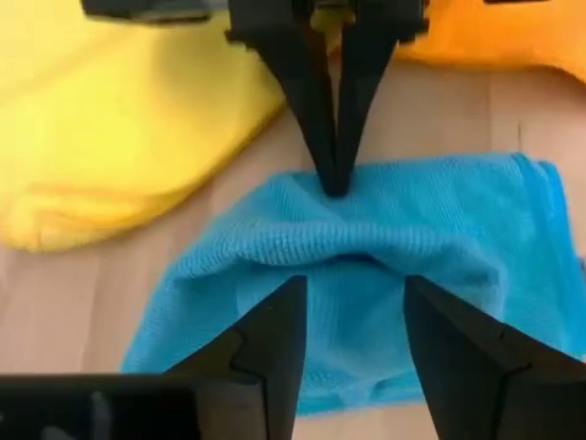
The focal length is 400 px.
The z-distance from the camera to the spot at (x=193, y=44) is 21cm.
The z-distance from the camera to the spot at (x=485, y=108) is 19cm.
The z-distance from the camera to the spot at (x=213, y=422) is 4cm.
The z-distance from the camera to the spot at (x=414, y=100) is 20cm.
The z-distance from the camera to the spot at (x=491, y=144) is 19cm.
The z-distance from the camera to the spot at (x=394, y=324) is 16cm.
